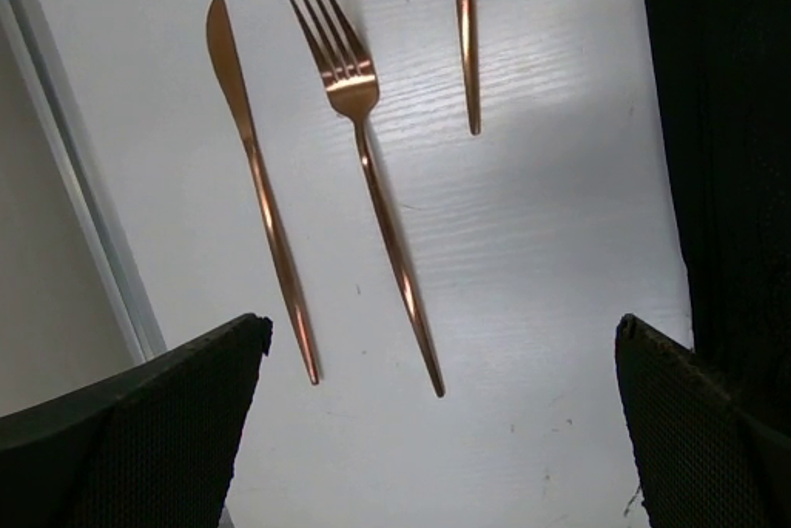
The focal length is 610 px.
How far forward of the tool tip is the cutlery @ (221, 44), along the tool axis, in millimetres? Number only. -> 193
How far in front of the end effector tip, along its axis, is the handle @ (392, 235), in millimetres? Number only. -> 123
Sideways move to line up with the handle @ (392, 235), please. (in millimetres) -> left 29
